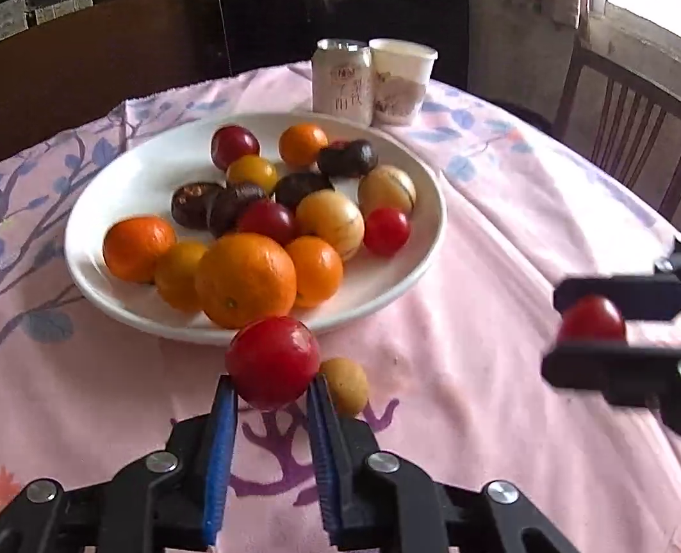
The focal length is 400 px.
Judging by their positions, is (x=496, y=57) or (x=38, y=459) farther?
(x=496, y=57)

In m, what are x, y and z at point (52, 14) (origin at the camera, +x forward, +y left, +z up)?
(0.633, 0.684, 0.694)

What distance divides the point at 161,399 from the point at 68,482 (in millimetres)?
65

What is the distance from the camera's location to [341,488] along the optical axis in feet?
0.241

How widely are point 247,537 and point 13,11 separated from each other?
1.168m

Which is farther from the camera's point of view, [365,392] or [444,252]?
[444,252]

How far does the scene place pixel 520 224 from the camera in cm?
29.4

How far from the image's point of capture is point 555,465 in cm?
16.4

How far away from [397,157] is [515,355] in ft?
0.566

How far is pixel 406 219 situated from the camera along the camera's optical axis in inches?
9.37

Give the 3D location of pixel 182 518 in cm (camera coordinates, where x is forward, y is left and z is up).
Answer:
(6.1, 2.9, -4.7)

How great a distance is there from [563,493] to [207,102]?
0.502m

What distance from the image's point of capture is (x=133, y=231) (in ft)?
0.630

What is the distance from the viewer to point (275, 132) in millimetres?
334

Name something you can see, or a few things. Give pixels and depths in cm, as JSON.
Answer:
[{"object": "red tomato", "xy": [273, 361], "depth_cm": 10.9}, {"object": "small tan fruit", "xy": [344, 386], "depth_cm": 16.6}, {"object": "white plate", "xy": [123, 203], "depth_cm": 26.1}, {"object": "can", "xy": [342, 79], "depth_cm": 34.7}, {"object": "paper cup", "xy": [400, 80], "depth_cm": 36.7}]

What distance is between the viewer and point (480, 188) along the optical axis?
32.4 centimetres

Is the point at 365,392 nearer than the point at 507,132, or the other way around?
the point at 365,392

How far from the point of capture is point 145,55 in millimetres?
811
